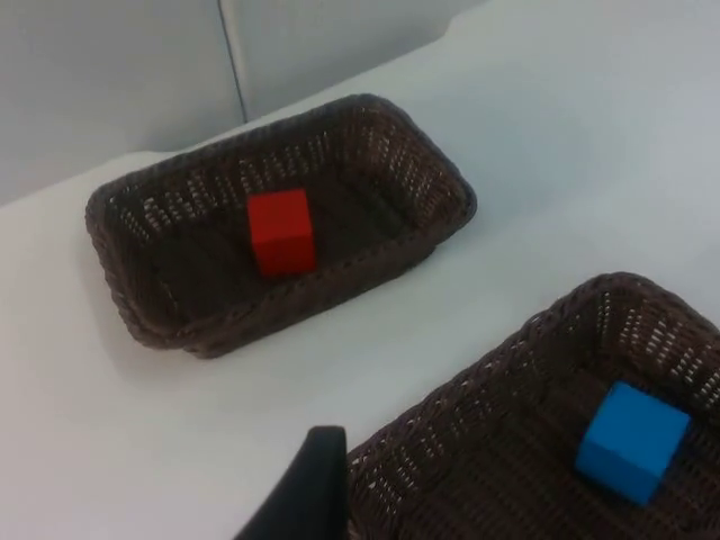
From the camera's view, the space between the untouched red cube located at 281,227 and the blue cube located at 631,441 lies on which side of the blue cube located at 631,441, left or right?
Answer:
Left
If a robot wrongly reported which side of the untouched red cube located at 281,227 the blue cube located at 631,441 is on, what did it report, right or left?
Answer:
Left
